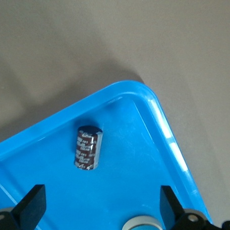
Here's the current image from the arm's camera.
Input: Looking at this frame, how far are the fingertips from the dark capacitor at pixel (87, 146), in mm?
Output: 68
